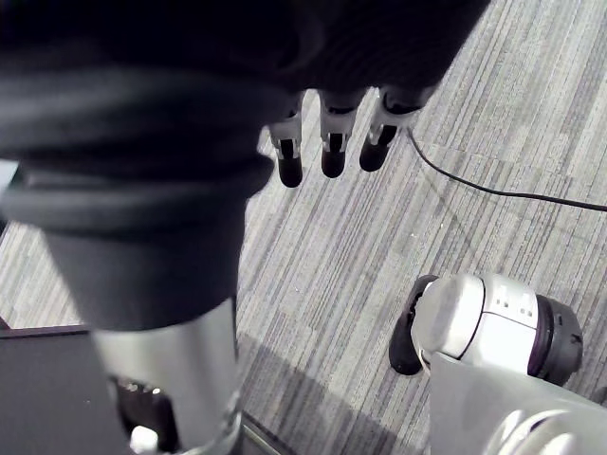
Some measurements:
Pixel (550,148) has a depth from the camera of 56 centimetres.
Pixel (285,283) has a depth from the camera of 70 centimetres.
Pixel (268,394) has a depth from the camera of 67 centimetres.
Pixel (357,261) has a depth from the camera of 65 centimetres.
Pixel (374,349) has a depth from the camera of 61 centimetres.
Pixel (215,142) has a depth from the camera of 6 centimetres.
